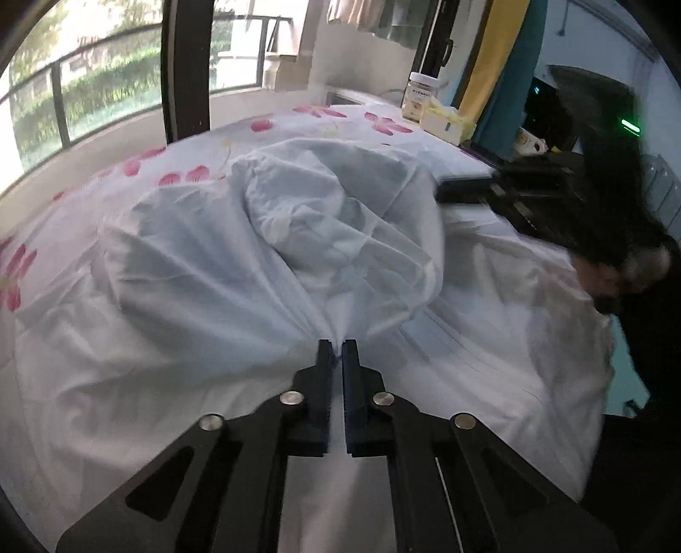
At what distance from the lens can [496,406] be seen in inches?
4.61

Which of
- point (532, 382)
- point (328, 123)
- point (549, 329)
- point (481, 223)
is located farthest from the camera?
point (328, 123)

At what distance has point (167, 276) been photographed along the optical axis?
0.123 meters

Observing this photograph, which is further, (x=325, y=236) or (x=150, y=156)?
(x=150, y=156)

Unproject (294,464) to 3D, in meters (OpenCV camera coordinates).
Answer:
(-0.018, 0.079, 0.092)

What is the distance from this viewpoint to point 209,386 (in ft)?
0.343

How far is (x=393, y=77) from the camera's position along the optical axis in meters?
1.626

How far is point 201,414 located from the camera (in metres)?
0.094

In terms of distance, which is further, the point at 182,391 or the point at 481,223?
the point at 481,223

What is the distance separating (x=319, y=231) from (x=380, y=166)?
0.309 ft

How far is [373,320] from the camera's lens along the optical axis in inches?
5.32

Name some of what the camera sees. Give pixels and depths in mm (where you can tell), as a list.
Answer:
- white garment [273, 255]: 141 mm
- bed [64, 221]
- yellow pack [447, 121]: 392 mm
- jar [418, 96]: 424 mm

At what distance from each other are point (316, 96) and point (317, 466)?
7.809 feet

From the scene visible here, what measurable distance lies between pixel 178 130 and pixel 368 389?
457mm

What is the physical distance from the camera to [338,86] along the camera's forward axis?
1.822 meters

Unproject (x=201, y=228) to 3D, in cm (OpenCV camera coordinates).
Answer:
(-8.1, -3.1, 14.0)

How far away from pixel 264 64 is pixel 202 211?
2.089 metres

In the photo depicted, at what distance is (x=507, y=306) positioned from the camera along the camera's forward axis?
176 mm
